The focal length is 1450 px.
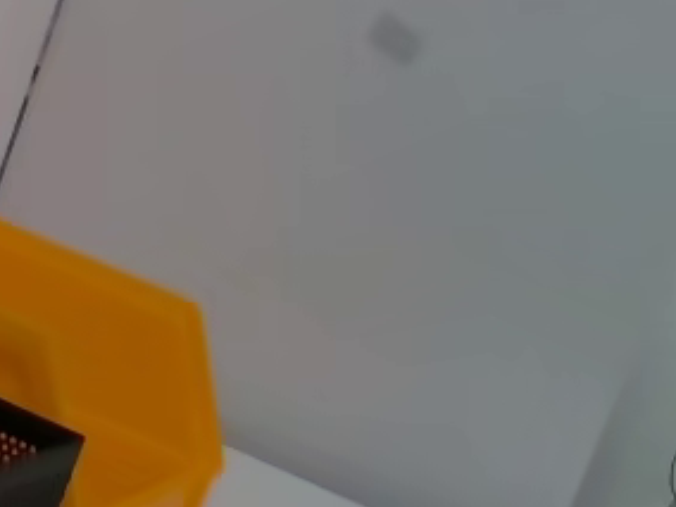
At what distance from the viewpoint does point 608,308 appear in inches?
33.29

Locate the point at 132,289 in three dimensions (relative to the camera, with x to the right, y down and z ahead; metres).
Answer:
(-0.084, 0.015, 0.605)

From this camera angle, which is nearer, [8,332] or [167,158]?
[8,332]

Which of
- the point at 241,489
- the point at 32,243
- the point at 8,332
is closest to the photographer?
the point at 8,332

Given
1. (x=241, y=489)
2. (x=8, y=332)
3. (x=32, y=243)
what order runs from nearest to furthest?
(x=8, y=332), (x=32, y=243), (x=241, y=489)

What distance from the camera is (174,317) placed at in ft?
1.976

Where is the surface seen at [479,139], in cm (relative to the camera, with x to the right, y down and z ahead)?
(8.3, -6.7, 85.0)

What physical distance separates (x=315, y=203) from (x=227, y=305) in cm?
8.3

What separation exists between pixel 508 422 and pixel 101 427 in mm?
323

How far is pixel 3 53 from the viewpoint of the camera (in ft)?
2.825

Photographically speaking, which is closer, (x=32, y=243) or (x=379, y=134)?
(x=32, y=243)

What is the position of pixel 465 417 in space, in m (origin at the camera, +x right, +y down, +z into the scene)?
(0.076, 0.099, 0.867)

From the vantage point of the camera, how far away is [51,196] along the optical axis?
908 mm

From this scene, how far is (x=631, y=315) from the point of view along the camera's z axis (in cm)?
84.6

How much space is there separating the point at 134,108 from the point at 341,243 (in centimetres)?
14.8

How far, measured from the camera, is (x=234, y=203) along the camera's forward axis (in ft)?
2.898

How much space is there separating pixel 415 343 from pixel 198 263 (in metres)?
0.140

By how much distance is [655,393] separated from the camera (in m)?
2.546

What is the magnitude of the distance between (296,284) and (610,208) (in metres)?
0.193

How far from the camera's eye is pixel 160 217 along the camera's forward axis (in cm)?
89.4

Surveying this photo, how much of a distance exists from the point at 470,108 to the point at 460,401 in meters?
0.174

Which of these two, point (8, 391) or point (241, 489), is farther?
point (241, 489)

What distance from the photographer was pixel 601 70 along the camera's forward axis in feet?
2.733
